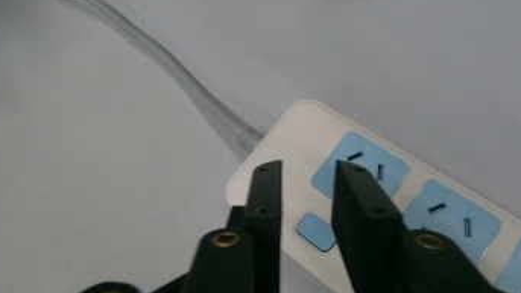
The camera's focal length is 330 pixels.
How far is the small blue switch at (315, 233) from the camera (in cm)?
14.0
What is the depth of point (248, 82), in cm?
21.6
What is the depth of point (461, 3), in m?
0.207
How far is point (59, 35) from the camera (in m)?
0.266
